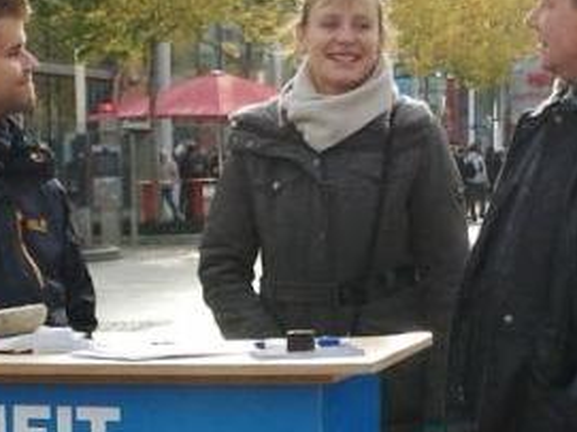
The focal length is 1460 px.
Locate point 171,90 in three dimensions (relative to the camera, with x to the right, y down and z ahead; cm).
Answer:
(-207, -223, 2577)

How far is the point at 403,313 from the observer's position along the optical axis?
3.53 meters

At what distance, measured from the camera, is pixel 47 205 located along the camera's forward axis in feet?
11.4

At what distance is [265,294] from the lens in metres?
3.61

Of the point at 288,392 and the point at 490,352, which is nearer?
the point at 288,392

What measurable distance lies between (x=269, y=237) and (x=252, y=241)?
102 millimetres

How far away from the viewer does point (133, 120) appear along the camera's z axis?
94.5 ft

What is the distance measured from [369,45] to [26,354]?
4.38ft

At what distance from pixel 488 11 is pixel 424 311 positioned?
39.9 meters

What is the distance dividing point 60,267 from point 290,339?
1.14m

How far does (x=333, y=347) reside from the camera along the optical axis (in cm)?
258

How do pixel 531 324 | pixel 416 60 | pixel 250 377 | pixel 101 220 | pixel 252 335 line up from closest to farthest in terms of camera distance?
1. pixel 250 377
2. pixel 531 324
3. pixel 252 335
4. pixel 101 220
5. pixel 416 60

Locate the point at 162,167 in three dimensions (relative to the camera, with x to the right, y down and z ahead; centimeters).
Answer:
(-242, -94, 2806)

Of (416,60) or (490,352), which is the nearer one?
(490,352)

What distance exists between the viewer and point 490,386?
308 centimetres

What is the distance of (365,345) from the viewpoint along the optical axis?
2675 mm

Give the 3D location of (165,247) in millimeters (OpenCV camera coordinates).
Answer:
(-1948, 503, 22970)

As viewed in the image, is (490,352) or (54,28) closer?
(490,352)

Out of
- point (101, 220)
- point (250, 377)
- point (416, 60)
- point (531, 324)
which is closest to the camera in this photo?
point (250, 377)

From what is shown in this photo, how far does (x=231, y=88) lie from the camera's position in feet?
81.7

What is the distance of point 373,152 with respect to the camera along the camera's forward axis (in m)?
3.54

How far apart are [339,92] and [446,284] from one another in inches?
21.1

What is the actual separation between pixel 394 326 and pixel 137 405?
1.13 metres
